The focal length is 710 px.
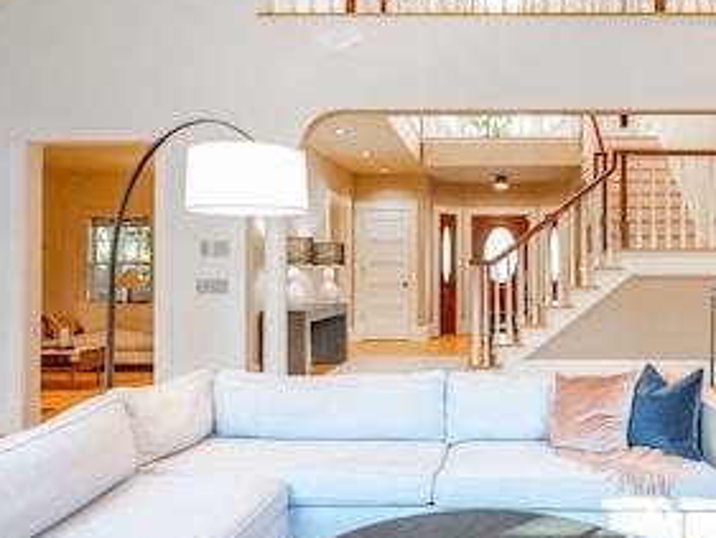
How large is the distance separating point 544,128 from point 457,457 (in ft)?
22.9

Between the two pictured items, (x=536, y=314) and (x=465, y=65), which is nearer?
(x=465, y=65)

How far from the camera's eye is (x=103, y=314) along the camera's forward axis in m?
9.20

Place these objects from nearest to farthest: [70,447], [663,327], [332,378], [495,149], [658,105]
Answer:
1. [70,447]
2. [332,378]
3. [658,105]
4. [663,327]
5. [495,149]

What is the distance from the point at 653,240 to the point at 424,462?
4.74 metres

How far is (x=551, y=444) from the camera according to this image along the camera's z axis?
10.6 ft

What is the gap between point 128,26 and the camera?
230 inches

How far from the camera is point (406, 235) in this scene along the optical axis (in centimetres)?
1068

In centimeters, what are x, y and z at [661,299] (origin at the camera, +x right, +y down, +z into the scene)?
(304, 31, 667)

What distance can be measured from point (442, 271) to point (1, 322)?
6.80 meters

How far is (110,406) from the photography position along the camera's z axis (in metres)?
2.98

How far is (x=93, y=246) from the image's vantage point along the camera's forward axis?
990 centimetres

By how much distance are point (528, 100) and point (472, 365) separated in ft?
8.48

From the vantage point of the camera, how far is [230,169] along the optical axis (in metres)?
3.28

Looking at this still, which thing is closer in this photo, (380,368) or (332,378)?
(332,378)

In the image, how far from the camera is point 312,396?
362cm

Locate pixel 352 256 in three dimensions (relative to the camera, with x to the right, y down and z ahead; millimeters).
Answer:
(11, -170, 10773)

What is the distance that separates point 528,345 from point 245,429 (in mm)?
3794

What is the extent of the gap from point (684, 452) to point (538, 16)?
3.64 meters

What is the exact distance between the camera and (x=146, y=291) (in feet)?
31.7

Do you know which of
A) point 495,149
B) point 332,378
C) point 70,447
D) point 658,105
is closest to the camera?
point 70,447

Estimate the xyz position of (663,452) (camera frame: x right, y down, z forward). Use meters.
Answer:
(1.40, 0.84, 3.00)
